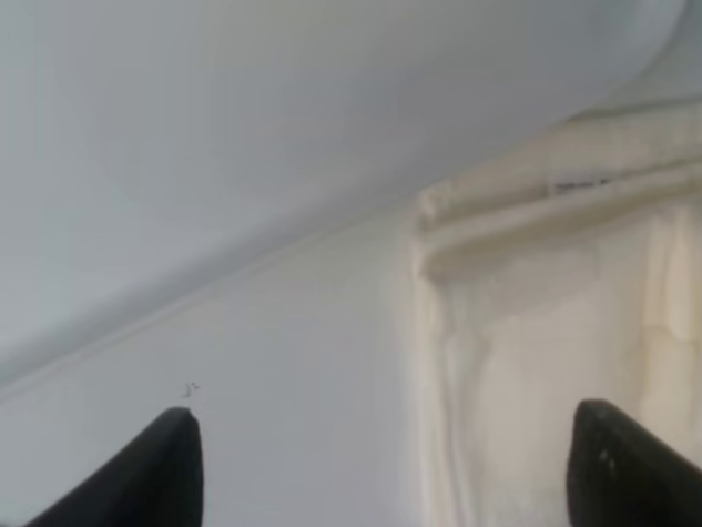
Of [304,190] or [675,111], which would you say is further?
[675,111]

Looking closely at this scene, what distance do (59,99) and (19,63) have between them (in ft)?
0.036

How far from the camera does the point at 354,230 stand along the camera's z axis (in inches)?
7.74

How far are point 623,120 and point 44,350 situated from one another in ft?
0.618

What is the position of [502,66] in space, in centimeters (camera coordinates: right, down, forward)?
(4.4, -5.8, 19.9)

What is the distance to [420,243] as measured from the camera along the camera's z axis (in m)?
0.206

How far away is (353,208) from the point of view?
0.195 metres

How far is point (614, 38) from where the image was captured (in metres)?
0.211

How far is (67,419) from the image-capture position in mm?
183

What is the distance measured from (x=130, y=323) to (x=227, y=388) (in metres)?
0.034

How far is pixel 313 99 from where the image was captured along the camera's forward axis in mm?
181

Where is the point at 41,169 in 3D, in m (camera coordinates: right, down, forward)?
(-0.074, -0.022, 0.162)

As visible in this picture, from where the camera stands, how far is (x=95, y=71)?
161 millimetres

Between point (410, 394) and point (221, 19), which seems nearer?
point (221, 19)

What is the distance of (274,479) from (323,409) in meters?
0.027

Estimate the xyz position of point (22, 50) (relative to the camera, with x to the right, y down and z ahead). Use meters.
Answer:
(-0.074, -0.048, 0.154)

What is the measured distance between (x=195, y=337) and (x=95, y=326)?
0.086 feet

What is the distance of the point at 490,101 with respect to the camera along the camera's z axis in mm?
200

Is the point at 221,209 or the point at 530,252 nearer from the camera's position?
the point at 221,209

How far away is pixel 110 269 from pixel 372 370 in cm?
8.5

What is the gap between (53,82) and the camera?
6.22 inches
